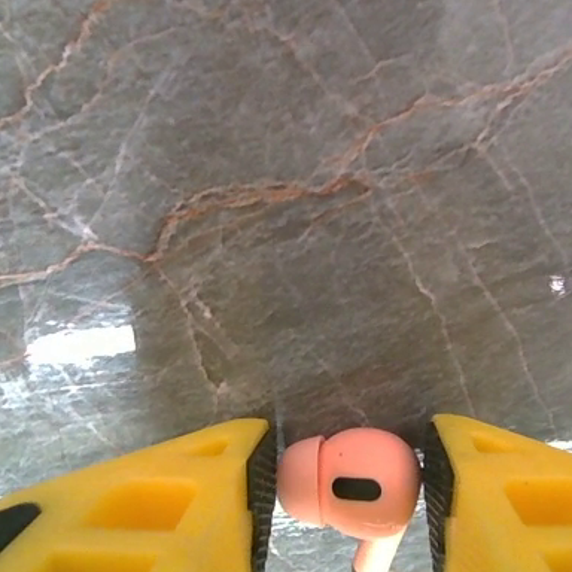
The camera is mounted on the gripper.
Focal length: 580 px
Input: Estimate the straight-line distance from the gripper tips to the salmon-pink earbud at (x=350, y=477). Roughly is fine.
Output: 8 mm
